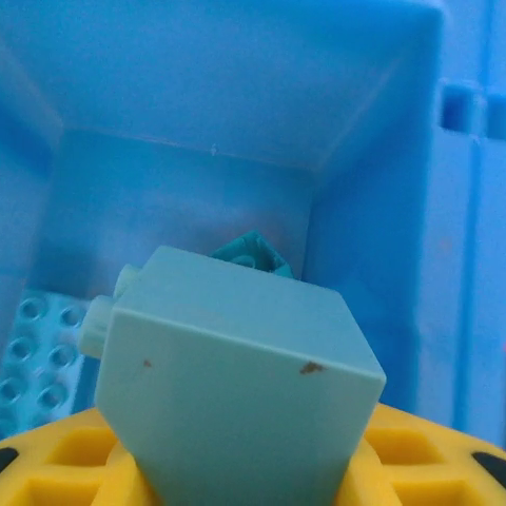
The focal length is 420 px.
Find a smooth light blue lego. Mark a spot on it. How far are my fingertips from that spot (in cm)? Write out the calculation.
Where the fingertips would meet: at (241, 407), depth ≈ 9.4 cm
Smooth light blue lego: at (36, 389), depth ≈ 16.4 cm
Ahead = object depth − fingertip depth = 16.4 − 9.4 = 7.0 cm
Right of the fingertips ≈ -8.1 cm
Down from the fingertips ≈ 1.9 cm
Straight-line distance = √(ahead² + right² + down²) = √(7.0² + (-8.1)² + 1.9²) = 10.9 cm
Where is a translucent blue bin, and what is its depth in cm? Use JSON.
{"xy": [85, 134], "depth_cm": 19.2}
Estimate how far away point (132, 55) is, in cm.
13.2
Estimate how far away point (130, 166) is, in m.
0.191
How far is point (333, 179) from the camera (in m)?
0.168
